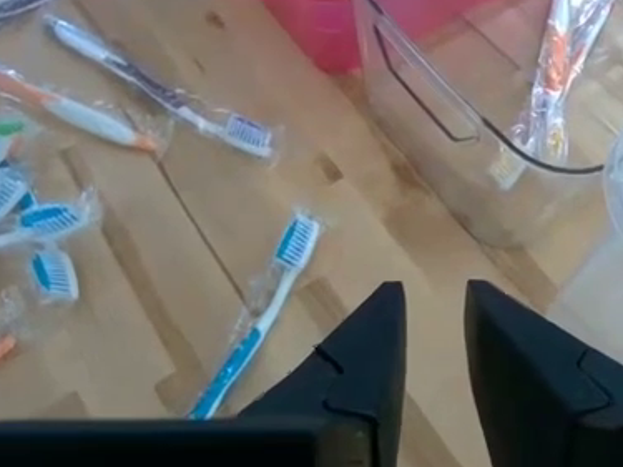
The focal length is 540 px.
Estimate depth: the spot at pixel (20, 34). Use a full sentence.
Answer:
In camera coordinates, the spot at pixel (20, 34) has a depth of 0.384 meters.
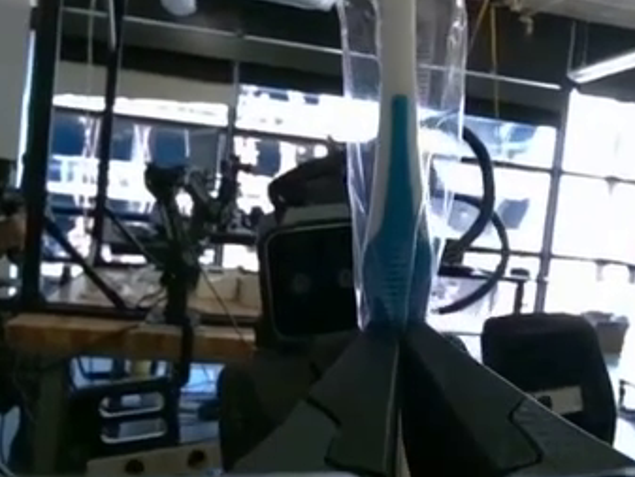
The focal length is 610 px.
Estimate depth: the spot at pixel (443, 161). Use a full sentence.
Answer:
In camera coordinates, the spot at pixel (443, 161) has a depth of 0.110 meters.
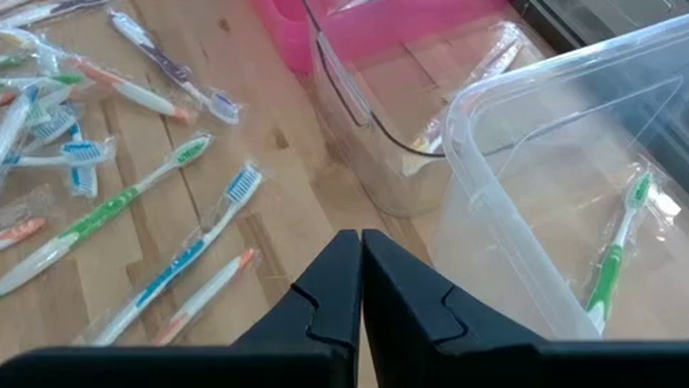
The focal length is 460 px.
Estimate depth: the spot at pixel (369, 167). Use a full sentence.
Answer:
In camera coordinates, the spot at pixel (369, 167) has a depth of 0.365 meters.
